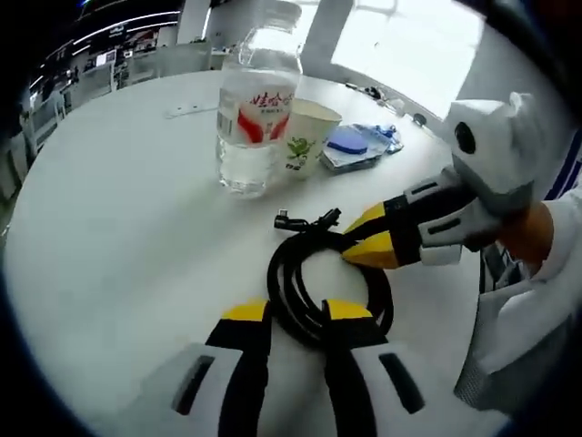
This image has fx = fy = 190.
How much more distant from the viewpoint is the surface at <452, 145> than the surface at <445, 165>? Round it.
93 centimeters

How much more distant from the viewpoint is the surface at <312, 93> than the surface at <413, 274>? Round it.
44 centimeters

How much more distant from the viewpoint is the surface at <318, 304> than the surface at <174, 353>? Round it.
5 centimeters

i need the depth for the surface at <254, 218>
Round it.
17 centimeters

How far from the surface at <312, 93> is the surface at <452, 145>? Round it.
194 centimeters

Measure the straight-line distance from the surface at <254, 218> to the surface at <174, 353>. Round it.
13 centimeters

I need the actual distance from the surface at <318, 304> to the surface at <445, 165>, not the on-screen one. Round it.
78 centimeters

